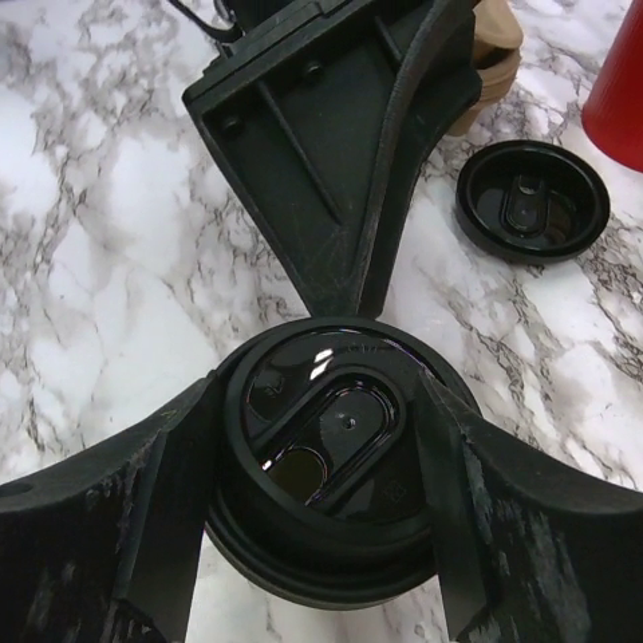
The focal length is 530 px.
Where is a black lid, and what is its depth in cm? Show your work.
Pixel: (532, 204)
Edge pixels: (457, 202), (608, 202)
Apparent size = 608 - 457 = 151 px
Physical size: about 9.0 cm
Depth = focal length * physical size / apparent size = 530 * 9.0 / 151 = 31.6 cm
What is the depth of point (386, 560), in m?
0.134
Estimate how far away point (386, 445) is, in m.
0.146
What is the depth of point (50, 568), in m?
0.061
